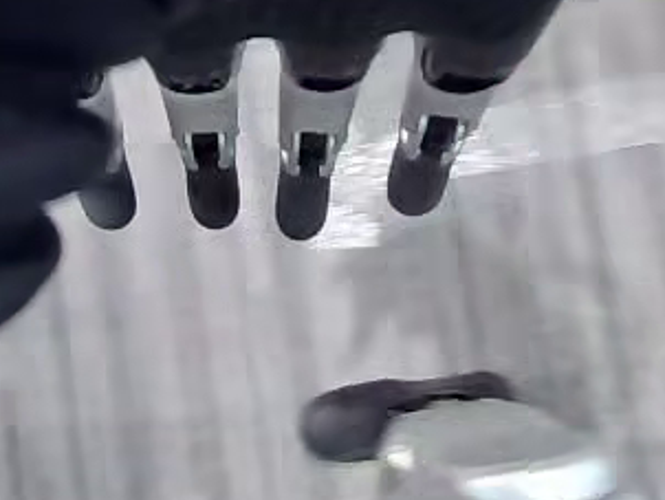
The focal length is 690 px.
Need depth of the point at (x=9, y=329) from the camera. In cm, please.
About 67.6 centimeters.
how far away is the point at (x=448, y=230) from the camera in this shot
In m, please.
About 0.633 meters.
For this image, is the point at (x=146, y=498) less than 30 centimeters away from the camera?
No.
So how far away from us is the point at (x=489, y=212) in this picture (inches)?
About 24.9 inches.
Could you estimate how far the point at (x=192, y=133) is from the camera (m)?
About 0.172 meters.
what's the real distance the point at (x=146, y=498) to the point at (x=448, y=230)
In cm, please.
About 39.4 centimeters.
